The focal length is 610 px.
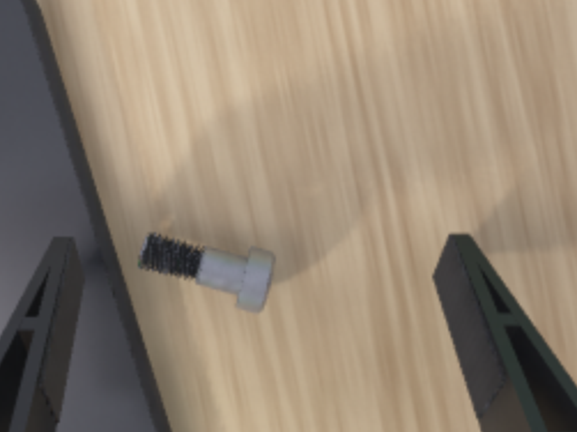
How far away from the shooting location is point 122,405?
158 mm

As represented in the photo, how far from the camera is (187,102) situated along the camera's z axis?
0.153 metres

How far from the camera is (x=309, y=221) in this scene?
160mm

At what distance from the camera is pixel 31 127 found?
0.475ft

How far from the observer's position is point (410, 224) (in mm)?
161
